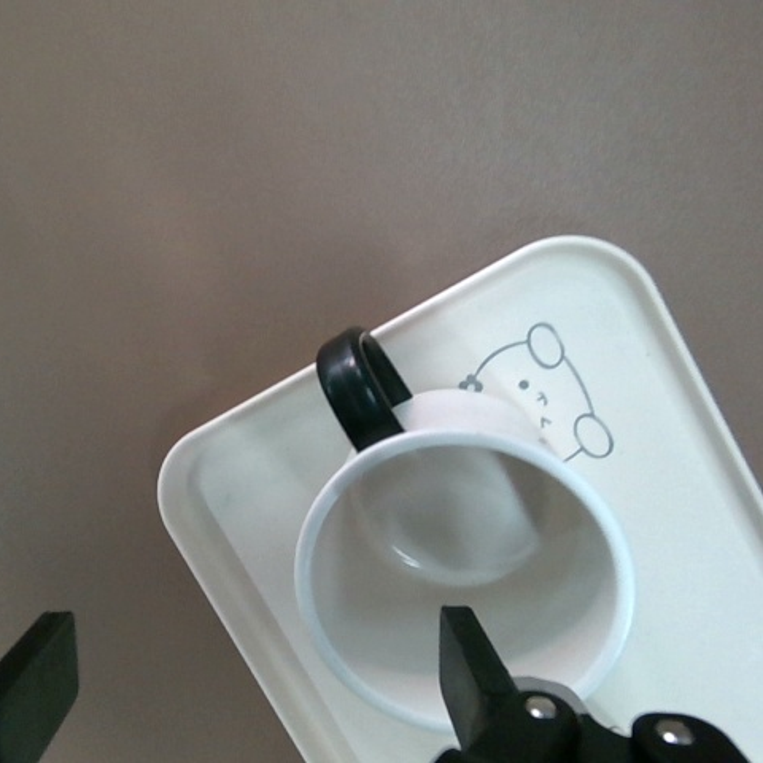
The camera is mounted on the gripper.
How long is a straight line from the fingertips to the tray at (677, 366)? 18.0 cm
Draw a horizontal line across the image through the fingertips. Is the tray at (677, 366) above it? yes
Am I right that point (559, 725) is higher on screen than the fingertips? no
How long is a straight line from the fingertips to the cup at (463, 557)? 12.4 cm
